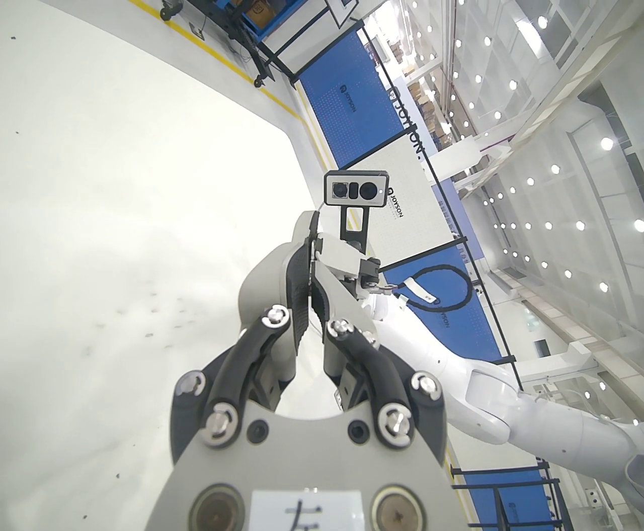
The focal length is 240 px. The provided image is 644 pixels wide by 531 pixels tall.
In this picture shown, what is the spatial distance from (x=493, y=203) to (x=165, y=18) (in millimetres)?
6953

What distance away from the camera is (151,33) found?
1.268 m

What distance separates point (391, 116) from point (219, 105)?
2945 mm

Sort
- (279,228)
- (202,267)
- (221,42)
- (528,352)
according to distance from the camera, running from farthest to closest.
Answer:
(528,352), (221,42), (279,228), (202,267)

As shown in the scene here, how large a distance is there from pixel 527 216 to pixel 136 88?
723.1 centimetres

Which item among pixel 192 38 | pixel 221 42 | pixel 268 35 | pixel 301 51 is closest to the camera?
pixel 192 38

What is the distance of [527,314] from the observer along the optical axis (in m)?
4.796

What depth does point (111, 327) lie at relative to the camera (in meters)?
0.208

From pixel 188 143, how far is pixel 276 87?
2976 millimetres

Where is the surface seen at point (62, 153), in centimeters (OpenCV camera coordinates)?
(-23.8, -10.6, 20.9)

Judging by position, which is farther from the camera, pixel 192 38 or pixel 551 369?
pixel 551 369

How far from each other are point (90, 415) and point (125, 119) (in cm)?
31.5

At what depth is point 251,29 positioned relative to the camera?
2233 mm

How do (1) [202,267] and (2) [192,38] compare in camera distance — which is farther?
(2) [192,38]

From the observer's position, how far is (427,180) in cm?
269.5

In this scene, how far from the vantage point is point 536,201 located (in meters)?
4.829

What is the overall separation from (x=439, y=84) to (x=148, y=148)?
7583mm

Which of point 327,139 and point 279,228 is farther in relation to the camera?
point 327,139

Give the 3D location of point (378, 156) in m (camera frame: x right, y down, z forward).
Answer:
(0.798, -1.338, 2.908)

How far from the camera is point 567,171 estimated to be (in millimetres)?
3740

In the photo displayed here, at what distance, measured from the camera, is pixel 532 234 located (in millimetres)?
5335

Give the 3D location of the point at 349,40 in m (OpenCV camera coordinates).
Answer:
(0.449, -2.762, 2.801)

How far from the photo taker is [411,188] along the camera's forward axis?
279.2 cm
